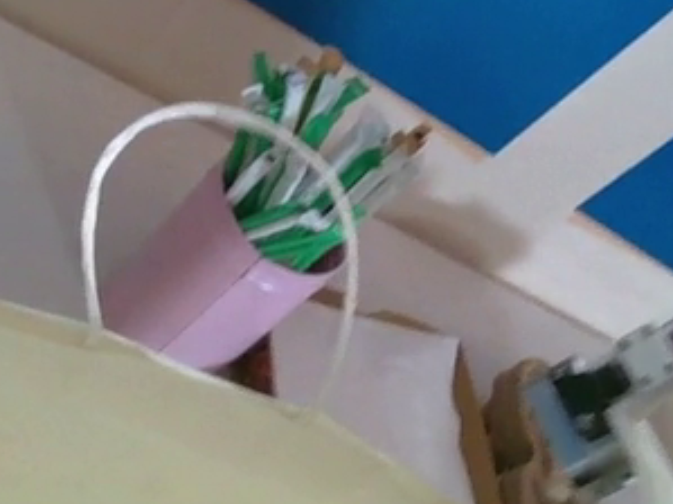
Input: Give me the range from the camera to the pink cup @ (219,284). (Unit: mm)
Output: 540 millimeters
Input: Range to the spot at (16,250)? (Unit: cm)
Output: 60.3 centimeters
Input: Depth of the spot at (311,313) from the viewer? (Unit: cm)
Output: 69.8 centimeters
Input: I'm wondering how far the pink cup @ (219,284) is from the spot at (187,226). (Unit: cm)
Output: 4.2 centimeters
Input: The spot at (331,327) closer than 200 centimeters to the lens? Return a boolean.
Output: true
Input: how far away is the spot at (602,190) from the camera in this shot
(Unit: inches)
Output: 36.0 inches
